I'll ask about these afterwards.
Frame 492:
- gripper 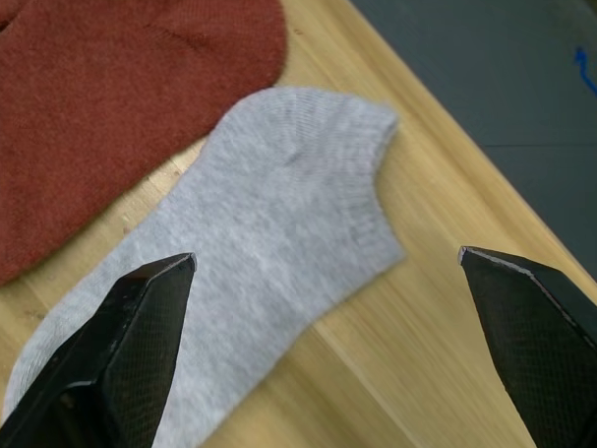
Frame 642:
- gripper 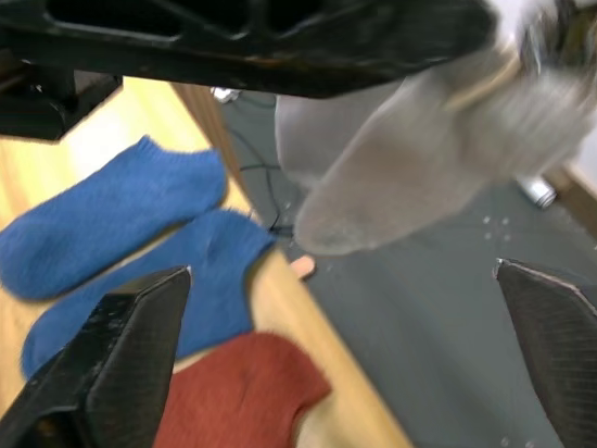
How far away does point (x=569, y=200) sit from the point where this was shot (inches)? 41.3 inches or so.
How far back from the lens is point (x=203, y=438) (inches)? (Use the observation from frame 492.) Maybe 6.1 inches.
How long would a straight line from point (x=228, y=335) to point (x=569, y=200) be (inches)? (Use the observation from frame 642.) I get 42.4 inches.
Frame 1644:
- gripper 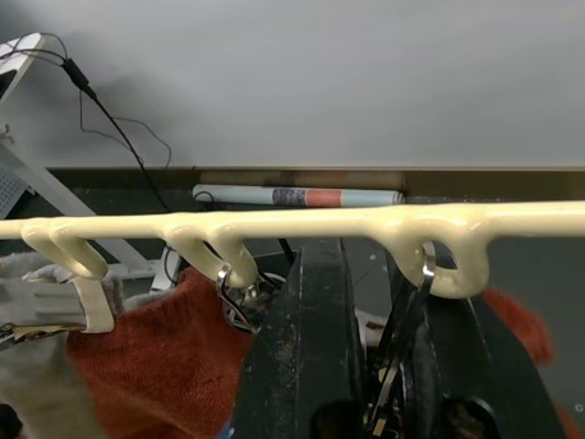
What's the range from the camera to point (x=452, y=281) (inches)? I'd estimate 2.8 inches.
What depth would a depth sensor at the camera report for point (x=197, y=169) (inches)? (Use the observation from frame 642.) The camera is 13.2 inches from point (x=197, y=169).
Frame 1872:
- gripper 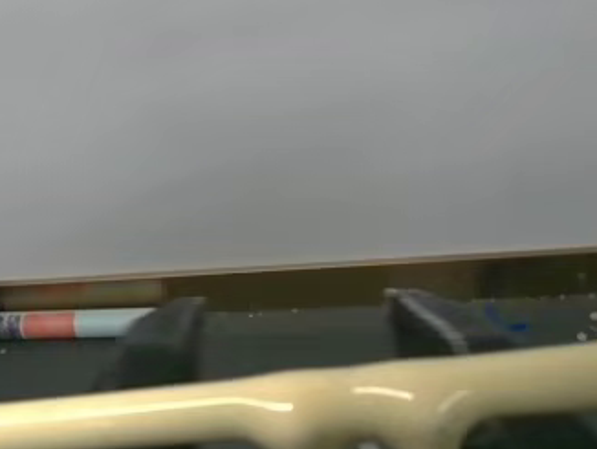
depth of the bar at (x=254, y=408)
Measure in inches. It's about 2.6 inches away.
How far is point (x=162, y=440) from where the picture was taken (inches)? About 2.5 inches.
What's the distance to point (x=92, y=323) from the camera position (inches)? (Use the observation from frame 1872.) 42.6 inches or so.
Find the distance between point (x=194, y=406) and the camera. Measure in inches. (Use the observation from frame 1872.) Point (x=194, y=406) sits about 2.5 inches away.
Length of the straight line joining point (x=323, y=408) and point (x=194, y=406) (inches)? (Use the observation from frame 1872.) Roughly 0.5 inches in a straight line.
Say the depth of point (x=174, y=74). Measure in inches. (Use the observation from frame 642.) It's 2.7 inches away.
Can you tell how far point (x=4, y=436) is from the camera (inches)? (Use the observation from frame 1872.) The camera is 2.5 inches from point (x=4, y=436).
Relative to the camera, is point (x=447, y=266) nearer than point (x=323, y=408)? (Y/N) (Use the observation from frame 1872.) N
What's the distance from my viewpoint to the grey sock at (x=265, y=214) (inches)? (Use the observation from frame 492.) Somewhere near 6.3 inches.
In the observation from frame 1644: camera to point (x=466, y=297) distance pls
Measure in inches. Maybe 2.8 inches.
